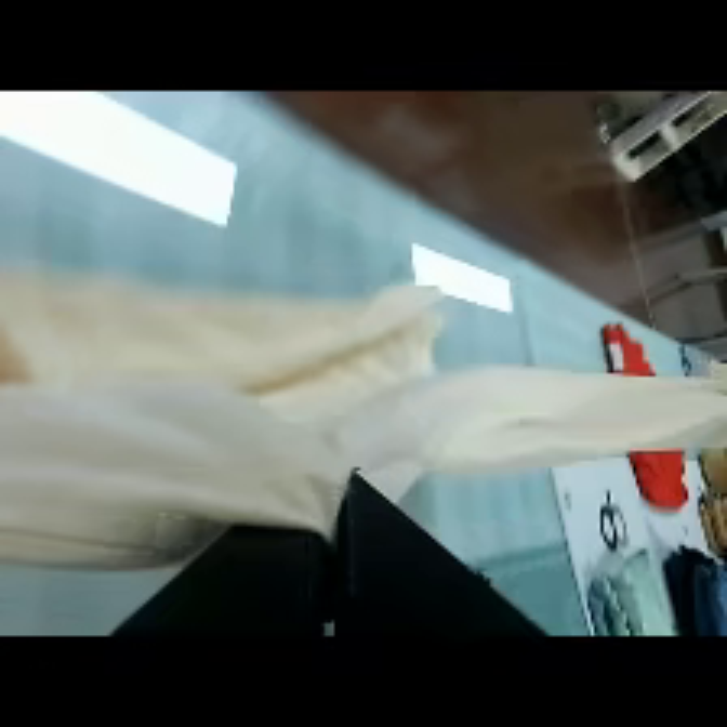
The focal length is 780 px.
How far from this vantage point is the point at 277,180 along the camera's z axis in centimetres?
68.3

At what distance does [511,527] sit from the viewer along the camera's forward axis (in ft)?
2.79

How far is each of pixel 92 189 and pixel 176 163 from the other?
89 millimetres

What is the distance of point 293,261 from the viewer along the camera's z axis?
2.200 feet

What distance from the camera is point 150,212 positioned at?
55.0cm

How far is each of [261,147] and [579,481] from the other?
624 mm

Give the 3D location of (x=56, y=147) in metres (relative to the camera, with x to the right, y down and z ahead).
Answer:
(-0.180, -0.146, 0.499)

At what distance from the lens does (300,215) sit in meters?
0.70

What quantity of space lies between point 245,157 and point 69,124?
6.84 inches

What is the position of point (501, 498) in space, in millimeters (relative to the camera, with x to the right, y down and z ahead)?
(177, 133, 851)

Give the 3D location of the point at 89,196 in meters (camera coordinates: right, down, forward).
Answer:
(-0.163, -0.118, 0.510)

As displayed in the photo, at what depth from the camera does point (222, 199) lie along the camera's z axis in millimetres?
616

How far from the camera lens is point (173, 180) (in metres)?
0.58

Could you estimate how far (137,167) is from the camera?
1.811 feet

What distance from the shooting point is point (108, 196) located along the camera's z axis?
1.719ft
